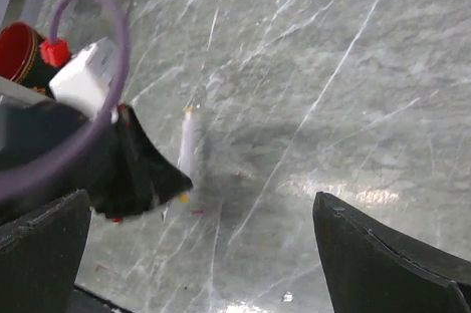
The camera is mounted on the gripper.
If I wanted my jaws lined up with the held pen at pixel (186, 144), how far would I slide sideways?
Options: left by 3.0 cm | right by 3.0 cm
Answer:
left by 3.0 cm
By how much should the gripper move forward to bring its tips level with the held pen at pixel (186, 144)?
Options: 12.0 cm | 6.2 cm | 3.2 cm | 23.1 cm
Answer:
23.1 cm
